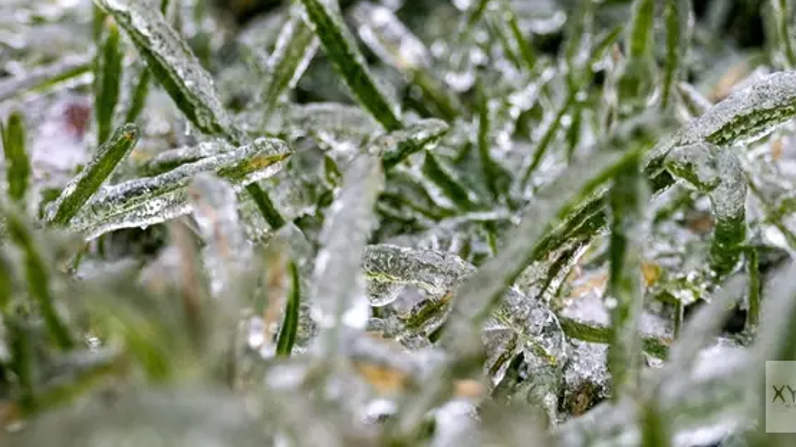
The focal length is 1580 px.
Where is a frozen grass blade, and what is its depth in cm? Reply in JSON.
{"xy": [628, 276], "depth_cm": 21.5}
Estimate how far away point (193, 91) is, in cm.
29.2
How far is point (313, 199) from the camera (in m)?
0.306
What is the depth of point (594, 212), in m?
0.256
